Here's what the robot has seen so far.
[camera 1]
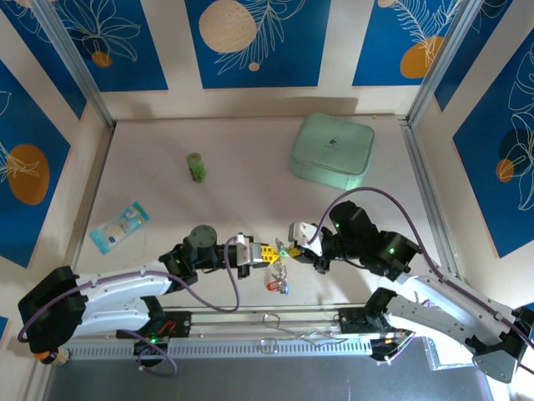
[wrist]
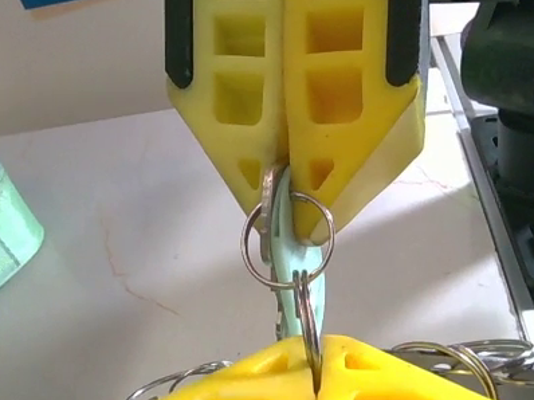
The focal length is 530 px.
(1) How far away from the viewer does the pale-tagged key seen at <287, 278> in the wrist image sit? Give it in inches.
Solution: 4.0 in.
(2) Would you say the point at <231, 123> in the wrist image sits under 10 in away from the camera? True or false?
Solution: True.
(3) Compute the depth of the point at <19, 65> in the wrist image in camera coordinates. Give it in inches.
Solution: 28.8 in.
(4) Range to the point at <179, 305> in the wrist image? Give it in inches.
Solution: 15.1 in.
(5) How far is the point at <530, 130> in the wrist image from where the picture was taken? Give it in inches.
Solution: 12.7 in.
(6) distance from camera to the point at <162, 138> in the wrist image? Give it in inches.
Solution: 22.9 in.
